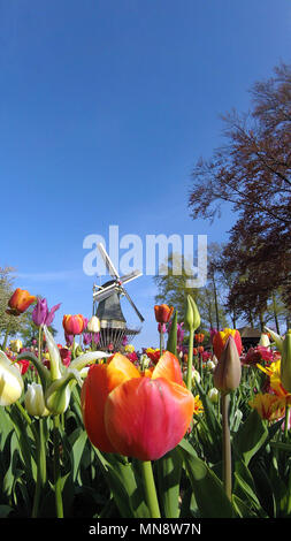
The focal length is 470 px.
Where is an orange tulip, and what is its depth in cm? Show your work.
Position in the image: (136, 408)
Endpoints: (82, 403), (193, 411)
Span in pixels = sqrt((193 - 82)^2 + (411 - 403)^2) = 111 px
Physical span: about 8.3 cm
Distance = focal length * physical span / span in pixels = 470 * 8.3 / 111 = 35.1 cm
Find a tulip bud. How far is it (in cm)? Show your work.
Position in the image: (228, 368)
Endpoints: (224, 393), (231, 336)
Span in pixels = sqrt((231 - 224)^2 + (393 - 336)^2) = 57 px
Physical span: about 5.5 cm
Distance = focal length * physical span / span in pixels = 470 * 5.5 / 57 = 45.4 cm
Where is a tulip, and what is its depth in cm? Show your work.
Position in the image: (226, 386)
Endpoints: (228, 497), (229, 334)
Span in pixels = sqrt((229 - 228)^2 + (497 - 334)^2) = 163 px
Physical span: about 15.9 cm
Distance = focal length * physical span / span in pixels = 470 * 15.9 / 163 = 45.8 cm
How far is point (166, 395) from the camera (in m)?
0.347
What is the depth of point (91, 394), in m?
0.369
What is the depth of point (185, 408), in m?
0.357
